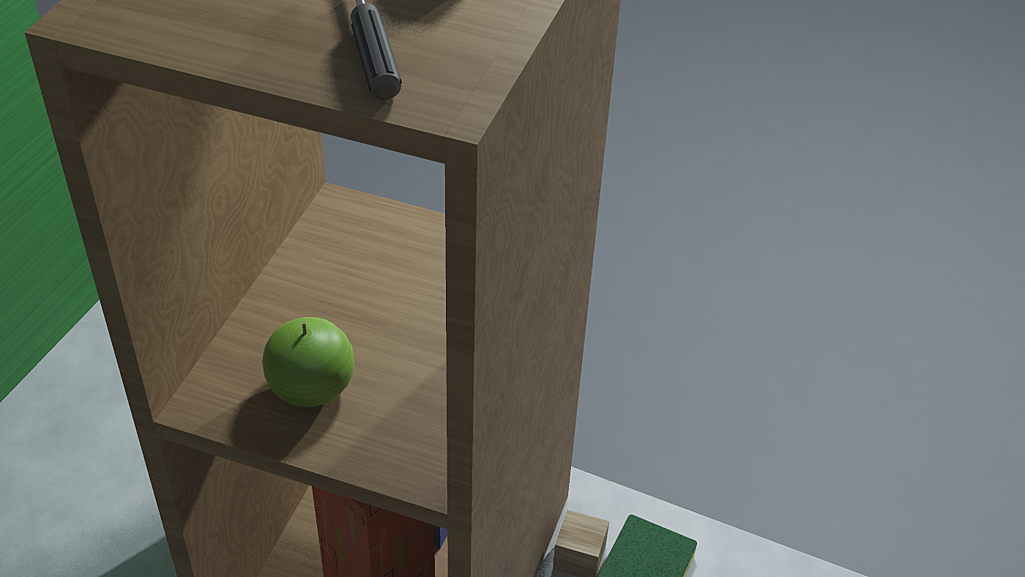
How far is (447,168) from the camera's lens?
24.87 inches

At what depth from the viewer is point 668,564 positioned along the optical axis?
1.179 m

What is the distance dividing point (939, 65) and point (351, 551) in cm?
269.2

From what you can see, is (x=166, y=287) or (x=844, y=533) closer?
(x=166, y=287)

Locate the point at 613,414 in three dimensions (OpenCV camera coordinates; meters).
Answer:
(0.192, 0.240, 2.430)

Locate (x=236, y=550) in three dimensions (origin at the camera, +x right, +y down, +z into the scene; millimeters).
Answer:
(-238, 226, 1101)

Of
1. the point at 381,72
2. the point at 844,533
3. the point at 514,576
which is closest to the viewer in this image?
the point at 381,72

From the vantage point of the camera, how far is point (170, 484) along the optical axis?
0.941 m

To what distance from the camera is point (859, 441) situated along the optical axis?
7.877 feet

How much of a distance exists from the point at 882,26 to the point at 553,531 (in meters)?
2.556

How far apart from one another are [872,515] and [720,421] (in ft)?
1.069

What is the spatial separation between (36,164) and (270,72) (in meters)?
0.697

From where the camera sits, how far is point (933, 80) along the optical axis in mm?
3240

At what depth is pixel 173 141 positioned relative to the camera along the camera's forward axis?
81.4 cm

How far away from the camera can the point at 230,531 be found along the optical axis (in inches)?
42.40

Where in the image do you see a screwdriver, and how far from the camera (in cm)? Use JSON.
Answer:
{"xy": [375, 51], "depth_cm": 64.1}

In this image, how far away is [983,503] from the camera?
230.9cm
